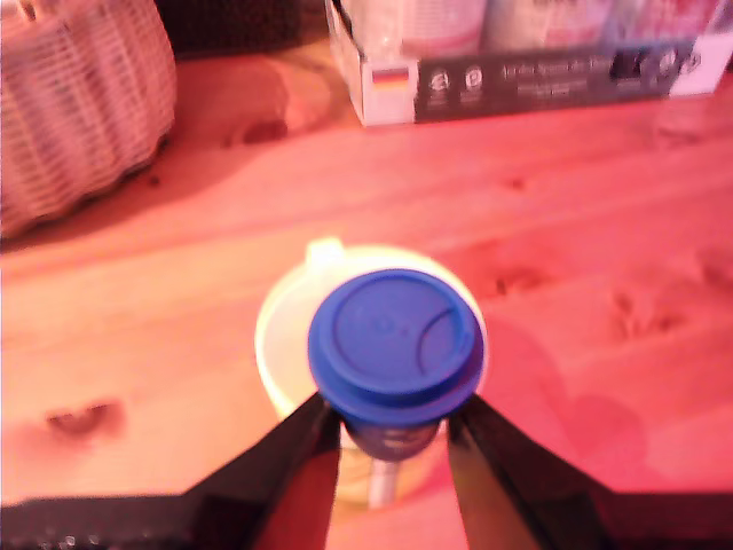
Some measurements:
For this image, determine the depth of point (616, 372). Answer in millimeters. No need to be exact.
269
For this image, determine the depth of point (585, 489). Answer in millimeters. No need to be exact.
74
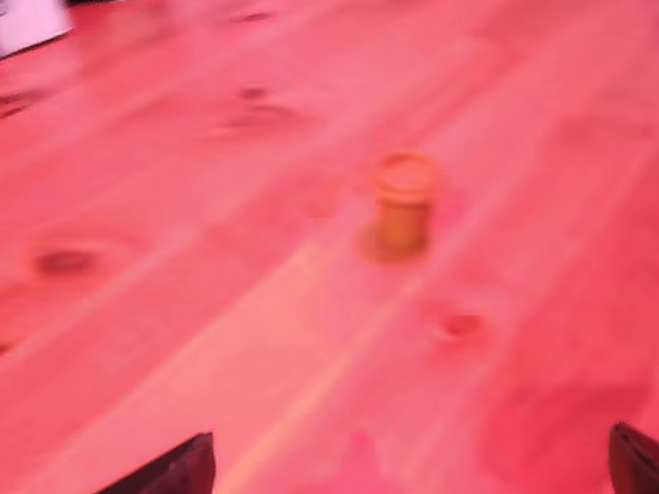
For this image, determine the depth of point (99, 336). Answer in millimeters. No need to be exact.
242
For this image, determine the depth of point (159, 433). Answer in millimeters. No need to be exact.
208
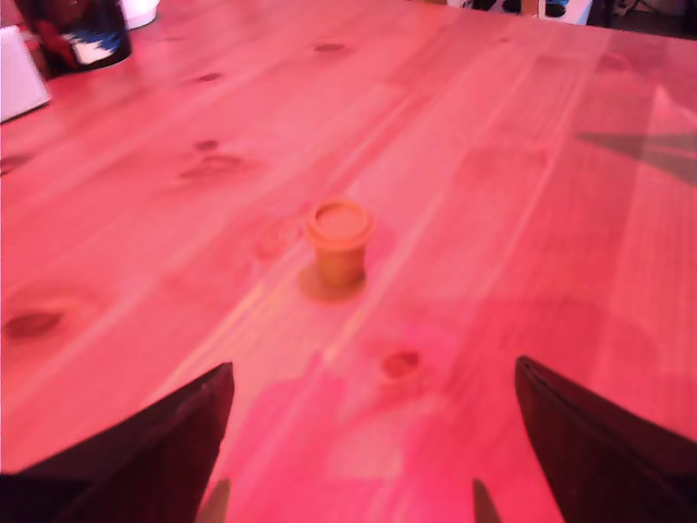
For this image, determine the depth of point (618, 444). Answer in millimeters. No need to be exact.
83
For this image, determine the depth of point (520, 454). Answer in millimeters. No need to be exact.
162
